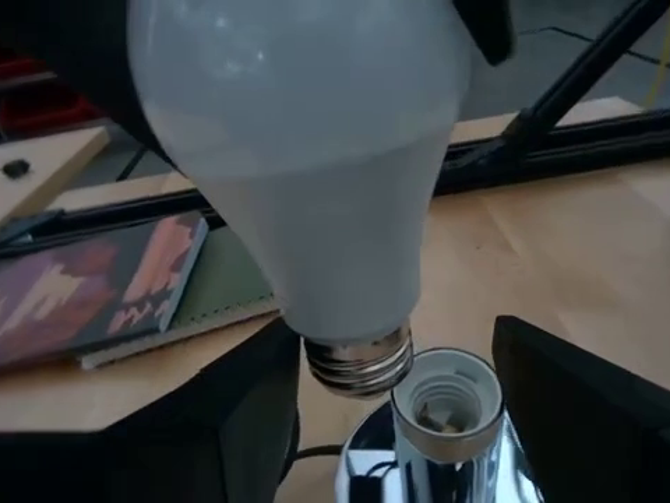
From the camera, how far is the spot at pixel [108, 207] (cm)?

49.4

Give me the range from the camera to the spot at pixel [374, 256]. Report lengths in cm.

8.3

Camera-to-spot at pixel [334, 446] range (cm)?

24.5

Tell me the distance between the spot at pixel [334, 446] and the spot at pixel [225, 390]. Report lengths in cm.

19.6

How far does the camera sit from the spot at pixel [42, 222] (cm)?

48.3

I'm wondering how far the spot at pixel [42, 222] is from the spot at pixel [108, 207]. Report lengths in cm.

6.6

